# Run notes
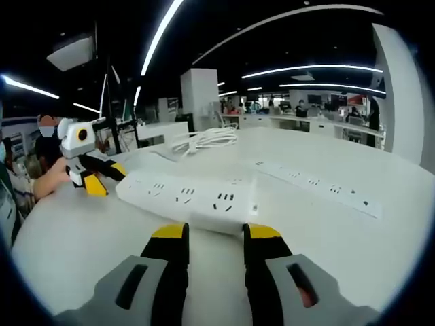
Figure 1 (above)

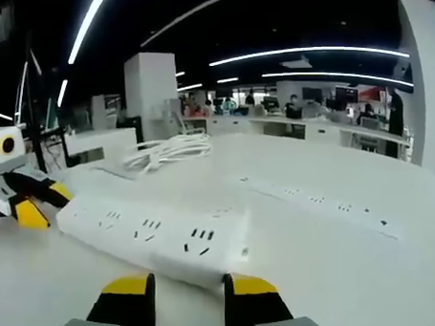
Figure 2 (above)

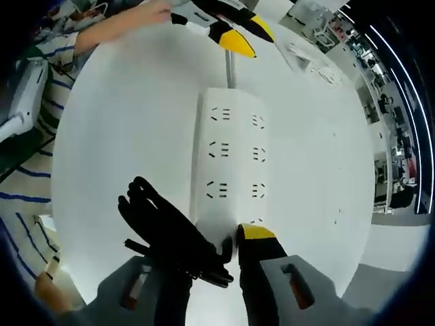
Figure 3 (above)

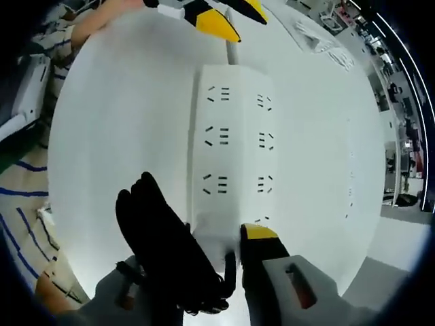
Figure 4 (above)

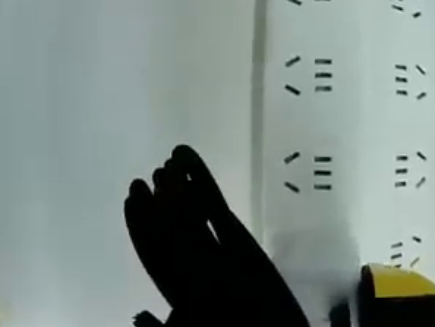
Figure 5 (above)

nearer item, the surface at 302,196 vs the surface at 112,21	the surface at 302,196
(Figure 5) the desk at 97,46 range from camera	0.17 m
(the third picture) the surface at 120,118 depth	0.16 m
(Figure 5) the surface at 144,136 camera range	0.17 m
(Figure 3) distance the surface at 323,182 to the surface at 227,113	0.24 m
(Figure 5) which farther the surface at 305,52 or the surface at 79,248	the surface at 79,248
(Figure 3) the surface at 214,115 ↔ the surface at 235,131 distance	0.03 m
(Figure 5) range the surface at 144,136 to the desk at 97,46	0.07 m
